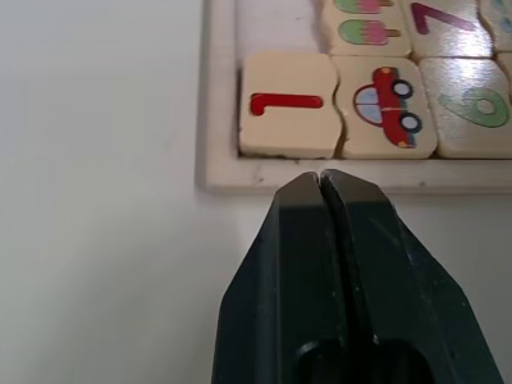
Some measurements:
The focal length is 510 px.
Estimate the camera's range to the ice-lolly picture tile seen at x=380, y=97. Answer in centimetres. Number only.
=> 15.0
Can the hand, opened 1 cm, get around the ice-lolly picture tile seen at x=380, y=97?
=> No.
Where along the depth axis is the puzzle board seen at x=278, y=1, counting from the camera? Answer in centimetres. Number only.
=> 17.4
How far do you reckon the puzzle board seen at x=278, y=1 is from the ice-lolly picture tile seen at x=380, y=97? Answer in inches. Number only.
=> 2.0
